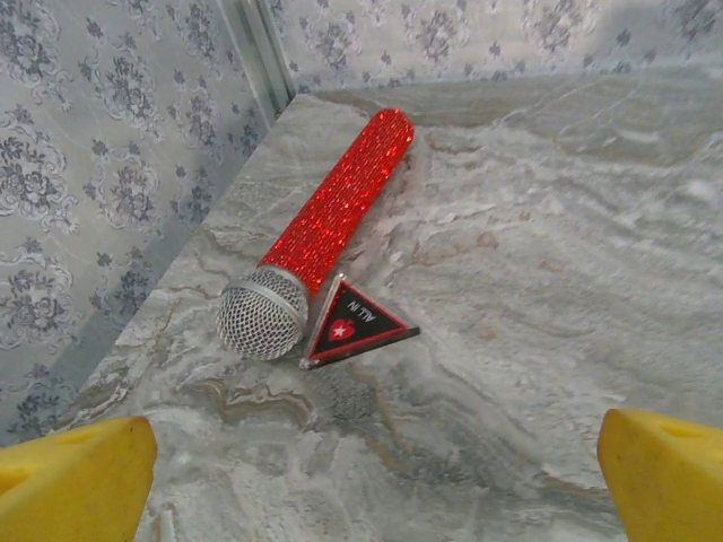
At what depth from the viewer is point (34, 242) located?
29.8 cm

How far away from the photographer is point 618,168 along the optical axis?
0.314 meters

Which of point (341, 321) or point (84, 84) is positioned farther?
point (84, 84)

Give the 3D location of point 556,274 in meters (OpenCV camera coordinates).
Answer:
(0.113, 0.002, 0.263)

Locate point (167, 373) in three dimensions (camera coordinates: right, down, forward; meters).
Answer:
(-0.124, 0.063, 0.275)

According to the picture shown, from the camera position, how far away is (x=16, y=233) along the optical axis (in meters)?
0.287

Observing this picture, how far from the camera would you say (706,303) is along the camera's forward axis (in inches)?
9.10

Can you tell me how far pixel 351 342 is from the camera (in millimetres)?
252

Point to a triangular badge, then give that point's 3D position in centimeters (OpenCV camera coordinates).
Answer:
[353,325], at (-0.8, 3.2, 26.0)

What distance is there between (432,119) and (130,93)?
0.261 m

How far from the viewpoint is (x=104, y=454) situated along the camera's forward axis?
0.257 feet

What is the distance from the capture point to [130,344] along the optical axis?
29.8cm

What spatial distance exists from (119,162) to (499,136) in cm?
31.5

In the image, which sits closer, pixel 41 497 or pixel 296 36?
pixel 41 497

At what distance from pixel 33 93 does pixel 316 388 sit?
272mm

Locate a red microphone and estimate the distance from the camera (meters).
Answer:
(328,220), 0.284 meters

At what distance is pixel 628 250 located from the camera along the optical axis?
264 mm

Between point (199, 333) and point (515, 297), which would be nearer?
point (515, 297)

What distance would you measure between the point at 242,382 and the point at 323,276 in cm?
7.9
